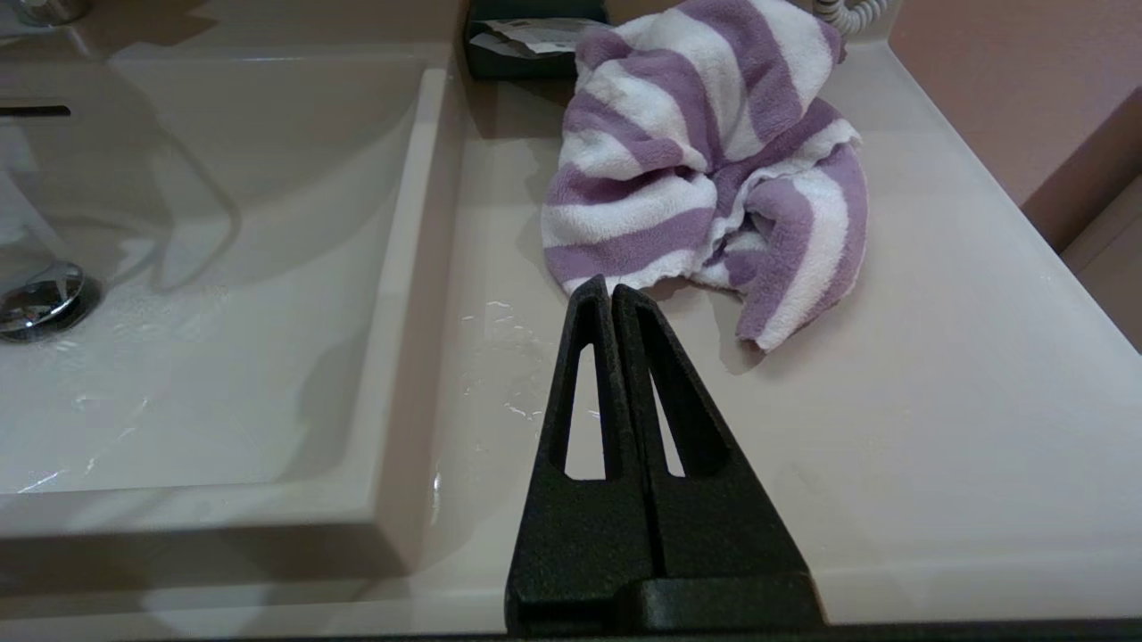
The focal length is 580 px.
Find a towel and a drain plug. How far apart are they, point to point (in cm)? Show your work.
Towel: at (707, 193), depth ≈ 30.7 cm
Drain plug: at (49, 304), depth ≈ 38.5 cm
Gap in the image plane ≈ 43.0 cm
Depth gap = 38.5 - 30.7 = 7.8 cm
Distance = sqrt(gap in the image plane^2 + depth gap^2) = sqrt(43.0^2 + 7.8^2) = 43.7 cm
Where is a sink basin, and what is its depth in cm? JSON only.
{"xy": [227, 176], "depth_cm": 41.4}
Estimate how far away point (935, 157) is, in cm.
37.9
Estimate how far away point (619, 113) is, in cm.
30.0
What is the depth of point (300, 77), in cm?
37.9
